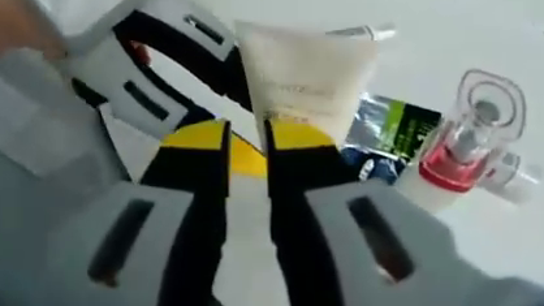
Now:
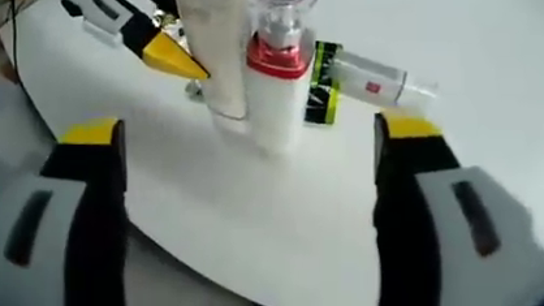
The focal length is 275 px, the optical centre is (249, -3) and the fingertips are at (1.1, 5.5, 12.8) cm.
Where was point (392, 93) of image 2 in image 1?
[503, 178]
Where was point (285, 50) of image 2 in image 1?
[464, 165]
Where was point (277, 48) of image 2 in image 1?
[459, 163]
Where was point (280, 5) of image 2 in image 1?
[484, 124]
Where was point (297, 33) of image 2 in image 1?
[483, 152]
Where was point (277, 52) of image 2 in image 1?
[458, 167]
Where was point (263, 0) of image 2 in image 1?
[472, 113]
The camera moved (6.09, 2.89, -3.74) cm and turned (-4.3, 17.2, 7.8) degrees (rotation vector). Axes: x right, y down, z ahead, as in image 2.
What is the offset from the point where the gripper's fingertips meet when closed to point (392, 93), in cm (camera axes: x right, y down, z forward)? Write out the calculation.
Match in image 1: (503, 178)
Lens distortion: too large to triangulate
Estimated depth: about 24.0 cm
Right of the camera: about 14.5 cm
Down from the camera: about 9.8 cm
From the fingertips = (right, down, depth) - fingertips = (14.5, 9.8, 24.0) - (1.1, 5.5, 12.8) = (13.4, 4.3, 11.2) cm
Would the fingertips close on that exact spot? no
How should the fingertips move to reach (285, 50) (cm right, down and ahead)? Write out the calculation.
Match in image 1: (464, 165)
Lens distortion: too large to triangulate
Estimated depth: about 14.9 cm
Right of the camera = (x - centre x) * depth / focal length = (285 - 249) * 14.9 / 275 = 2.0 cm
Down from the camera = (y - centre y) * depth / focal length = (50 - (-3)) * 14.9 / 275 = 2.9 cm
From the fingertips = (right, down, depth) - fingertips = (2.0, 2.9, 14.9) - (1.1, 5.5, 12.8) = (0.9, -2.6, 2.1) cm
Would the fingertips close on that exact spot? no
